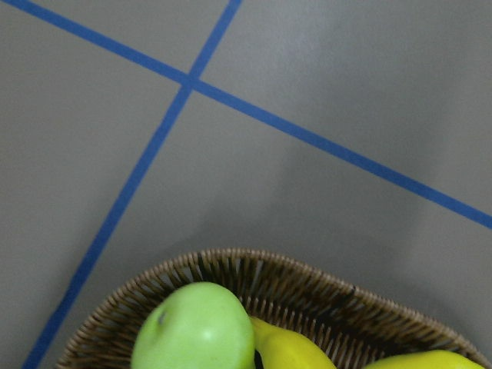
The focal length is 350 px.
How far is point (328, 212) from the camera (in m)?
0.281
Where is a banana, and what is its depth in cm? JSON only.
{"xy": [284, 349], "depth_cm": 19.1}
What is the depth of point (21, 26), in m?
0.286
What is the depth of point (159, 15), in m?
0.295
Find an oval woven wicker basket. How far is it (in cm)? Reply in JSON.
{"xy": [359, 327], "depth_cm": 25.1}
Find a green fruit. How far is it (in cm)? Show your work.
Position in the image: (201, 328)
Edges: (142, 325), (250, 325)
Span in the image = 250 − 142 = 108 px
True span ≈ 6.7 cm
Depth = focal length × true span ÷ span in the image = 350 × 6.7 ÷ 108 = 21.7 cm
